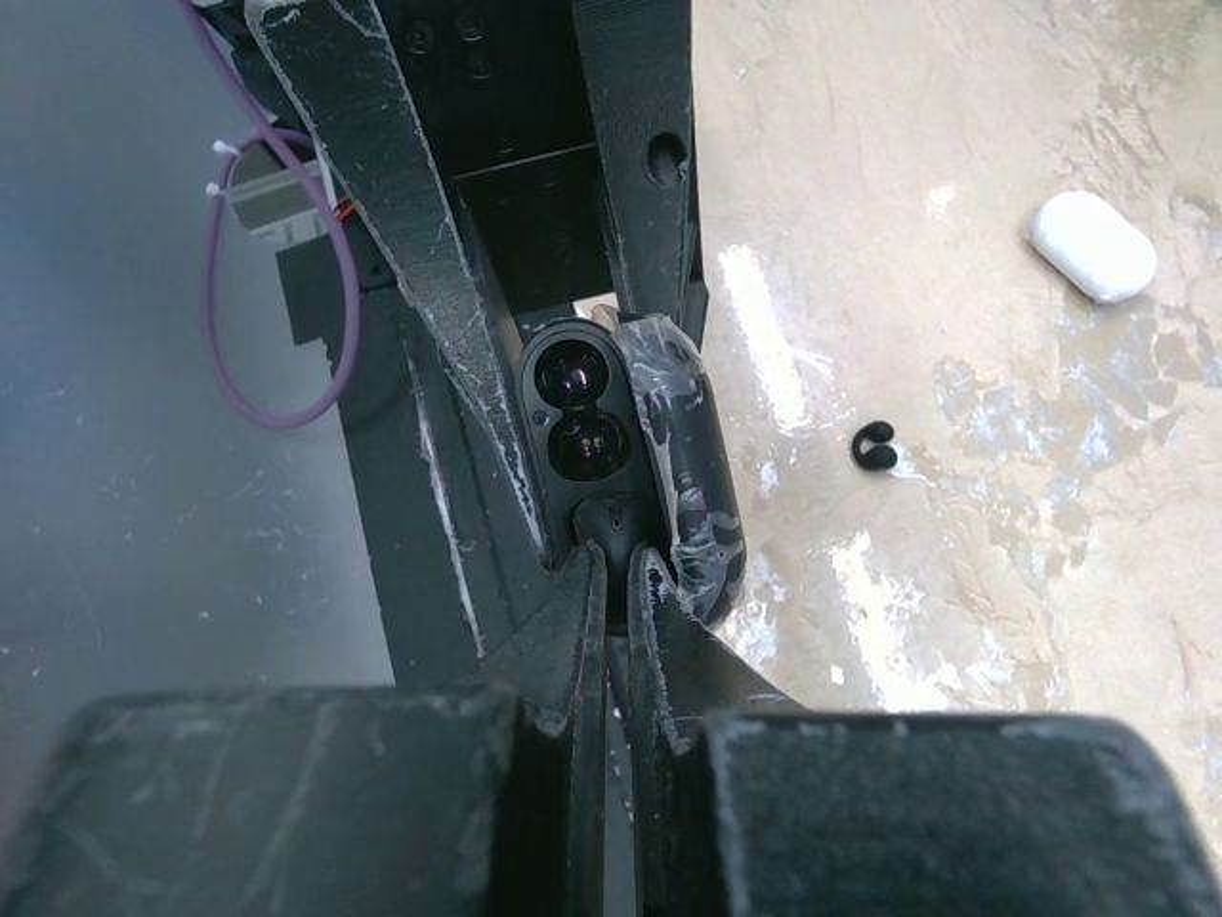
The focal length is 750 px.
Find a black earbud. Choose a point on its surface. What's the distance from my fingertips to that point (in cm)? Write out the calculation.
Where the fingertips would meet: pixel (619, 560), depth ≈ 14.9 cm
Black earbud: pixel (871, 459), depth ≈ 39.1 cm
Forward = object depth − fingertip depth = 39.1 − 14.9 = 24.2 cm
Right of the fingertips ≈ 12.9 cm
Down from the fingertips ≈ -2.4 cm
Distance = √(forward² + right² + down²) = √(24.2² + 12.9² + (-2.4)²) = 27.5 cm
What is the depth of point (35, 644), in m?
0.430
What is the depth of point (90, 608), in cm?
43.1
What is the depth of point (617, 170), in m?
0.144
